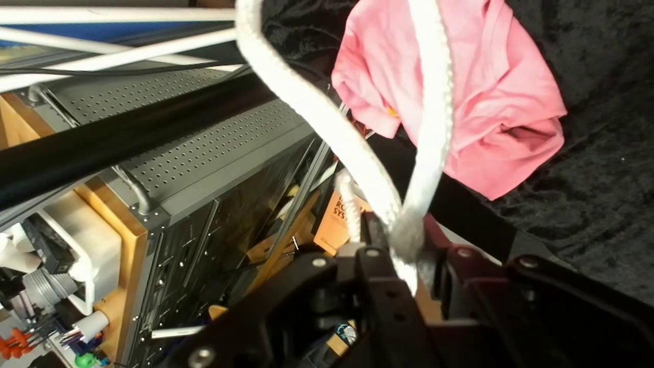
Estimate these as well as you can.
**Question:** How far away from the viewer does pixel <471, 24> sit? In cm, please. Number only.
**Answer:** 33.7

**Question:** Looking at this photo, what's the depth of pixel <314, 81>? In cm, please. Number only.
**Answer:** 37.5

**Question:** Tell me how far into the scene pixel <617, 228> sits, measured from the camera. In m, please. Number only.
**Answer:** 0.370

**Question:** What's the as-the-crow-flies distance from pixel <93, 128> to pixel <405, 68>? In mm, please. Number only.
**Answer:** 273

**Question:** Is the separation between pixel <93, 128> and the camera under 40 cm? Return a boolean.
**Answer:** True

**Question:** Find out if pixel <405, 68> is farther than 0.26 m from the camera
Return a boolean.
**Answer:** True

